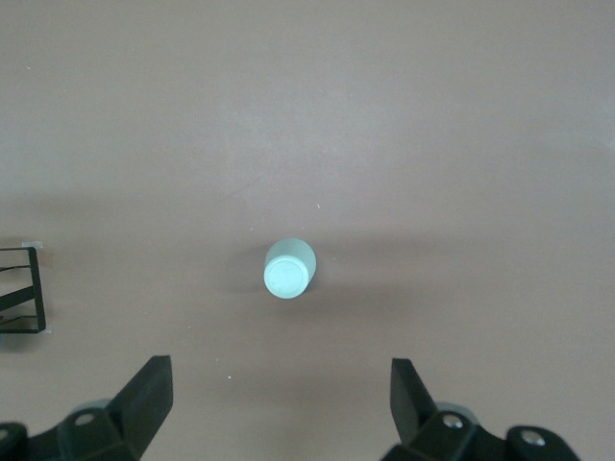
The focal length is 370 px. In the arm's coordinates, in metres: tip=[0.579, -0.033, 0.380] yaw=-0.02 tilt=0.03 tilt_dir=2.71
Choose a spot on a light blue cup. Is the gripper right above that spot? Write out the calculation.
Light blue cup: at (291, 258)
Spot straight below the gripper: (307, 247)
Gap right in the image ≈ -0.018 m
Gap up in the image ≈ -0.005 m
Image right, in the arm's axes = (cos(yaw), sin(yaw)) = (cos(-0.02), sin(-0.02)) = (1.000, -0.020)
Image up, in the arm's axes = (-sin(yaw), cos(yaw)) = (0.020, 1.000)
Move = gap right × image right + gap up × image up = -0.018 × (1.000, -0.020) + (-0.005) × (0.020, 1.000) = (-0.018, -0.005) m
Goal = tip + move = (0.579, -0.033) + (-0.018, -0.005) = (0.561, -0.038) m
Length of the move = √((-0.018)² + (-0.005)²) = 0.019 m
Lined up (within 0.02 m)? 0.019 < 0.02, so yes
